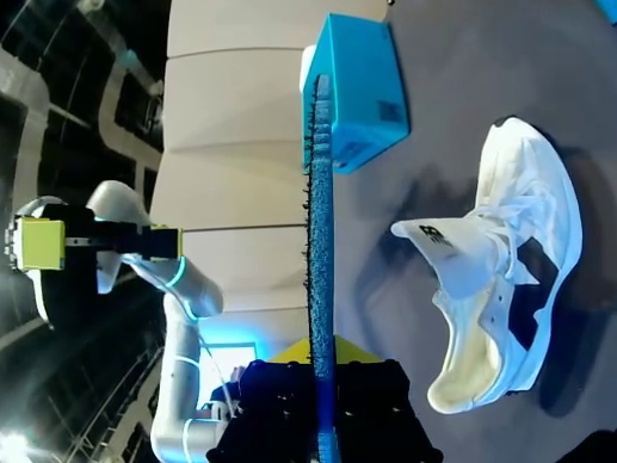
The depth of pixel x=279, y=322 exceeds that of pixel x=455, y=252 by 186 cm.
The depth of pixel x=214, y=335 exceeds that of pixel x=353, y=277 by 114 cm.
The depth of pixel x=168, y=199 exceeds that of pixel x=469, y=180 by 135 cm.
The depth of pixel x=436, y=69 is 30 cm.
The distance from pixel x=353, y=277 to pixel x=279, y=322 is 144 cm.
